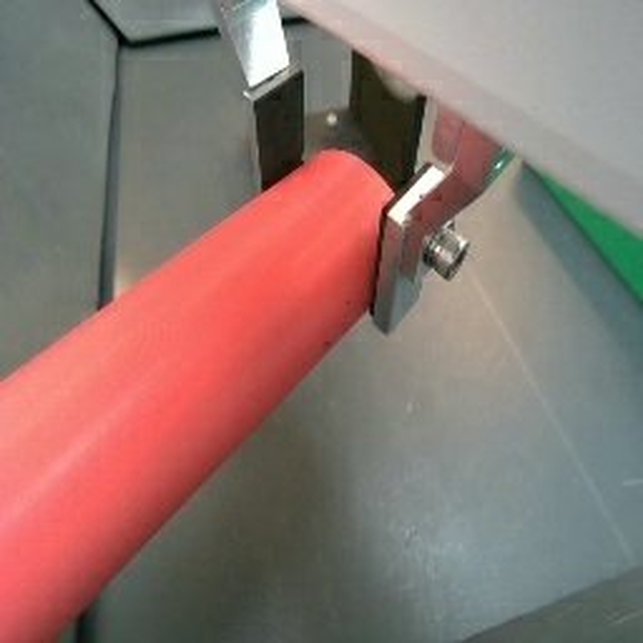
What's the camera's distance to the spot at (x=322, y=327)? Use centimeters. 13.8 centimeters
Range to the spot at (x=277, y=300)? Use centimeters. 12.6 centimeters
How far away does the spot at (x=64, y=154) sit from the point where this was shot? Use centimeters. 29.6 centimeters
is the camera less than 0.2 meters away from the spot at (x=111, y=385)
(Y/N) Y
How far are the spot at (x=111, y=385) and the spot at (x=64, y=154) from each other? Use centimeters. 25.8 centimeters
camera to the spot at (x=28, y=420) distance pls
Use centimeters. 10.1 centimeters
